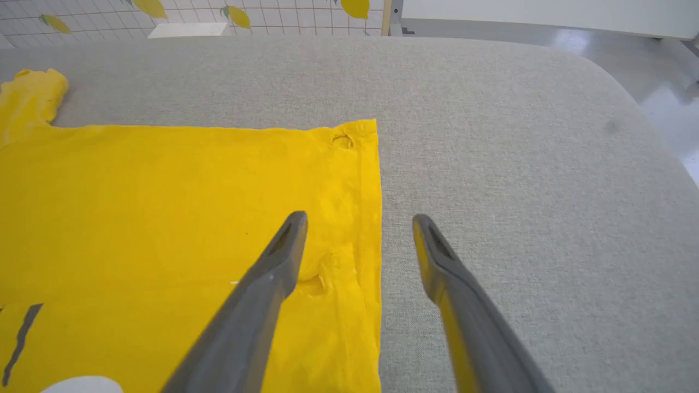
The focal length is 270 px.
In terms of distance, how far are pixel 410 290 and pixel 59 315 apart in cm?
23.0

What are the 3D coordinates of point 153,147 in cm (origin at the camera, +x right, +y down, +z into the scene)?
(-17.1, -4.2, 23.1)

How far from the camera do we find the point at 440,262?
82 mm

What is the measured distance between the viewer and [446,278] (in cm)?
7.7

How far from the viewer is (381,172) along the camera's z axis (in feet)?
0.736

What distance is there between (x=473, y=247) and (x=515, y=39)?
108.4cm

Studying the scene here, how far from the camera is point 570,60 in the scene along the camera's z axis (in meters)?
0.337

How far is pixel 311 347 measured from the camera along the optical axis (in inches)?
6.17

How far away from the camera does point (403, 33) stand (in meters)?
0.973

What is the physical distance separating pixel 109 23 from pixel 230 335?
1149mm

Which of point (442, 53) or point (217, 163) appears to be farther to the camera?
point (442, 53)

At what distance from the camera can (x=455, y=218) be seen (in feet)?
0.679

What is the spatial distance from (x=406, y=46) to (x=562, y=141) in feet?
0.674

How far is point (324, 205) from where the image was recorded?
0.670ft

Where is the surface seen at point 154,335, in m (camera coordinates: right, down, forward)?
(-0.119, 0.085, 0.160)

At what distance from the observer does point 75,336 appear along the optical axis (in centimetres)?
15.9

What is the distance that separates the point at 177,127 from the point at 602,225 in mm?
373

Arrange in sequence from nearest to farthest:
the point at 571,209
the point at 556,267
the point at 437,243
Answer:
the point at 437,243 < the point at 556,267 < the point at 571,209

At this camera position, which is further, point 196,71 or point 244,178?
point 196,71

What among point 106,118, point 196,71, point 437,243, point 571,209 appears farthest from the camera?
point 196,71

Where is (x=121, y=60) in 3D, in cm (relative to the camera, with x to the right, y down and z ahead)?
(-27.4, -16.4, 31.3)

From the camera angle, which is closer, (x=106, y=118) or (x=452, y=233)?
(x=452, y=233)

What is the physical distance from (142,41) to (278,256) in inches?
16.71
